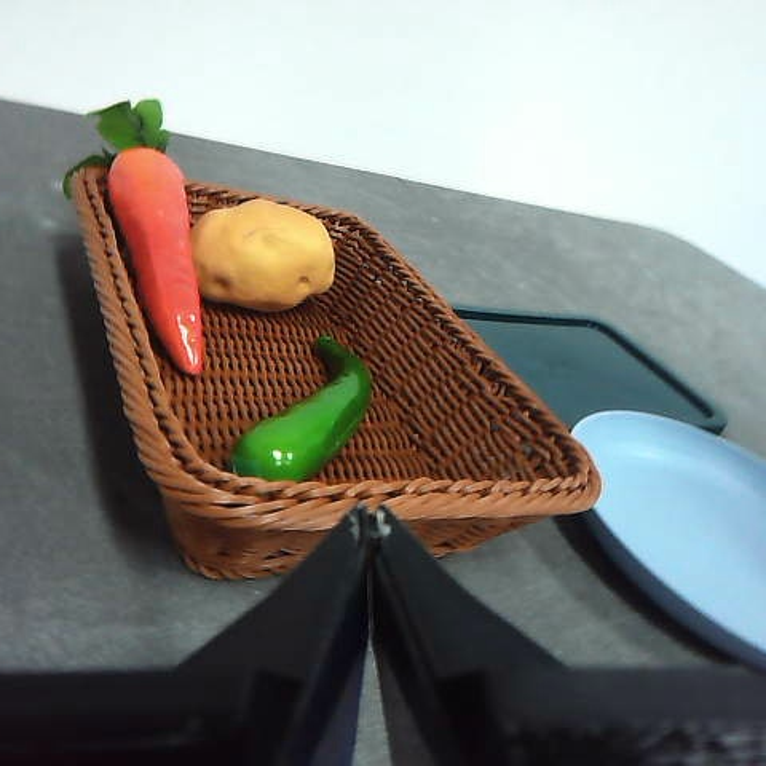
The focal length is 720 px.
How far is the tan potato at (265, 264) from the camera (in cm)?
41.9
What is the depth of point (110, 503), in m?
0.286
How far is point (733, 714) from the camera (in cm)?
5.3
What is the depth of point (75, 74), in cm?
67.7
